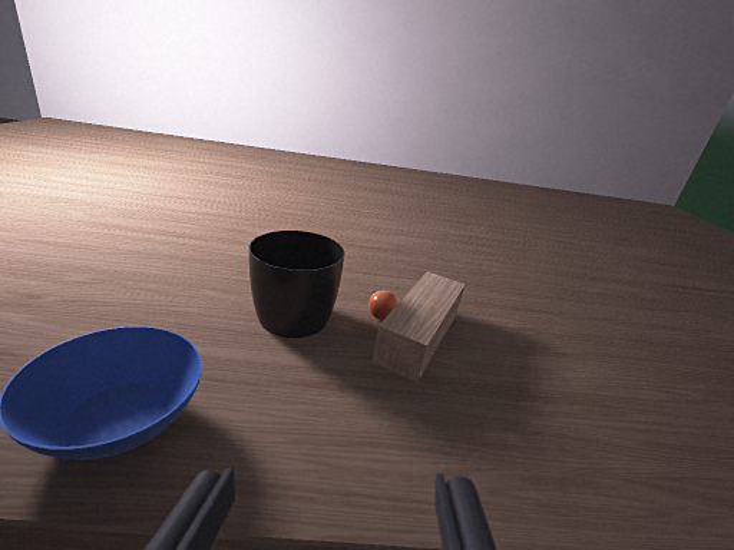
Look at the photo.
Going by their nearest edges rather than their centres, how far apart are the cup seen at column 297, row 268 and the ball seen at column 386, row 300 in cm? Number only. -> 3.9
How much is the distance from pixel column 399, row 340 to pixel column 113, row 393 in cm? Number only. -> 22.8
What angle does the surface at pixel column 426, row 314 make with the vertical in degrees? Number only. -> 90
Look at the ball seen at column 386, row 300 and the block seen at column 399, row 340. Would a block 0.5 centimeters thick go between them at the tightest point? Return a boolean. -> True
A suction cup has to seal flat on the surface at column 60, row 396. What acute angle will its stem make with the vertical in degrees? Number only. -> 49
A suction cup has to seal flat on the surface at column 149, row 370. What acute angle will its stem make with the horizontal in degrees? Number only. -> 42
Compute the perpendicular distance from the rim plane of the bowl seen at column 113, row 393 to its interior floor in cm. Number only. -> 3.7
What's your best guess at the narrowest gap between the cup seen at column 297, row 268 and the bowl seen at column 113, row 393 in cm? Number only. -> 8.0
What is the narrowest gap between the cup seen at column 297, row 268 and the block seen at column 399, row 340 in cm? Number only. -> 5.7
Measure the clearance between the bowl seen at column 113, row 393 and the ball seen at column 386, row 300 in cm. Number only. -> 18.8
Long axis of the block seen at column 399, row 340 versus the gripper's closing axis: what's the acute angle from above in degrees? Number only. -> 65
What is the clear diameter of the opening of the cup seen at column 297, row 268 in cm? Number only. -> 9.0
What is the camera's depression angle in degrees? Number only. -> 28
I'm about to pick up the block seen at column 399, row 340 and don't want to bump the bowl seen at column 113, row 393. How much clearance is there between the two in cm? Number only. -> 14.9
